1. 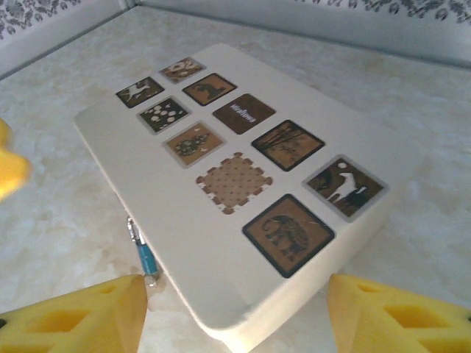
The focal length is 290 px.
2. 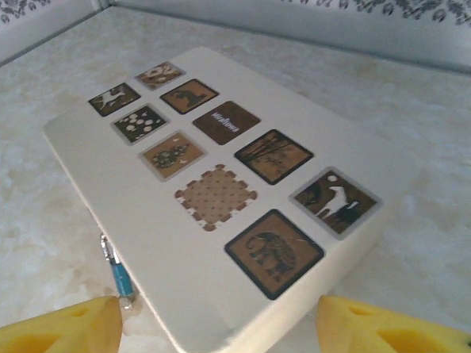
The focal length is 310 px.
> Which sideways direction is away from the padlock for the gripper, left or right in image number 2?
Right
